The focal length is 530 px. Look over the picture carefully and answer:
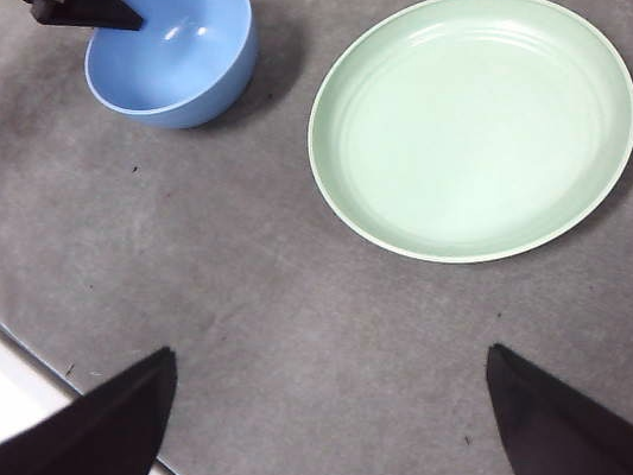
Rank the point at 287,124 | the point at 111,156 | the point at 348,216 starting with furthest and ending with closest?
the point at 111,156
the point at 287,124
the point at 348,216

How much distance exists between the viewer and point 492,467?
27.7 cm

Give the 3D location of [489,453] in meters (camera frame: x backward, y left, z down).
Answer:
(-0.280, -0.091, 0.113)

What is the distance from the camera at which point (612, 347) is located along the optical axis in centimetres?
28.2

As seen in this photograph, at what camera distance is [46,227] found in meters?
0.43

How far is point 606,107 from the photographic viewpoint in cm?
32.0

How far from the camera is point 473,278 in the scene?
0.32 metres

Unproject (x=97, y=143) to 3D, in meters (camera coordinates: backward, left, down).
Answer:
(-0.454, 0.182, -0.079)

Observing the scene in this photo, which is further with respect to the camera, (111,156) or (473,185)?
(111,156)

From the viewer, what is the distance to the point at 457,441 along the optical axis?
286 mm

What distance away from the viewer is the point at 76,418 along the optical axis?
90mm

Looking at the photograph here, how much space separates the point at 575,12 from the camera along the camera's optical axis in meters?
0.37

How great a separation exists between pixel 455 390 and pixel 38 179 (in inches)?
14.69

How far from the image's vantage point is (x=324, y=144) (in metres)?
0.36

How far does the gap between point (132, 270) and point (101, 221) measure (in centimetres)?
5.5

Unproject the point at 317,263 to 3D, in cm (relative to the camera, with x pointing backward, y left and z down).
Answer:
(-35.2, -0.1, 1.7)

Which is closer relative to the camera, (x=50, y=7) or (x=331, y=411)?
(x=331, y=411)

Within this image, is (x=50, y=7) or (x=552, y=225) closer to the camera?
(x=552, y=225)

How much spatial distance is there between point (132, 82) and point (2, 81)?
0.580ft

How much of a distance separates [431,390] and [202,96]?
0.807 ft

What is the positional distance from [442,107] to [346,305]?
5.93 inches

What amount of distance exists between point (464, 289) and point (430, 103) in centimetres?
13.3

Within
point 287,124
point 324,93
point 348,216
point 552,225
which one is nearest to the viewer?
point 552,225
